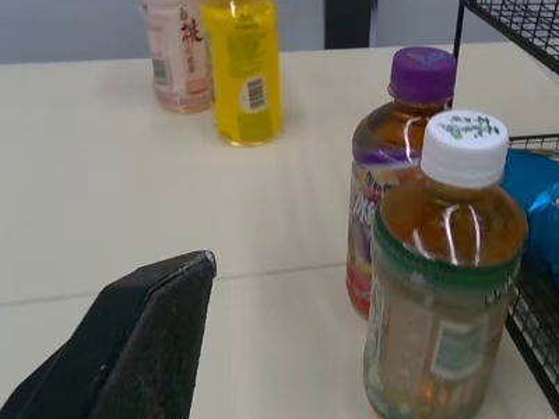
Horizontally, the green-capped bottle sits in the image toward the right.
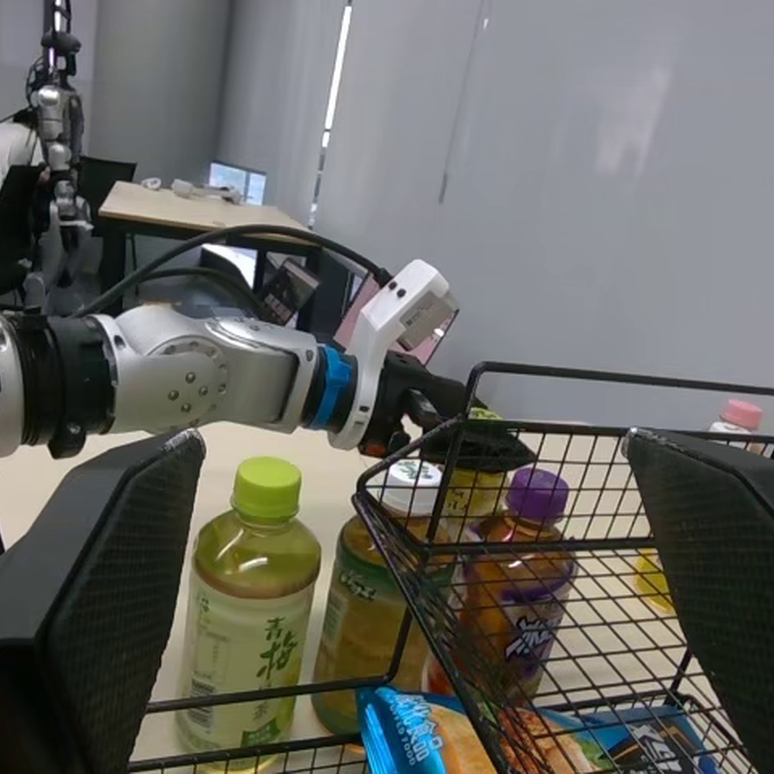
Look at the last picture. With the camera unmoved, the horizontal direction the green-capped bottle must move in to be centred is right.
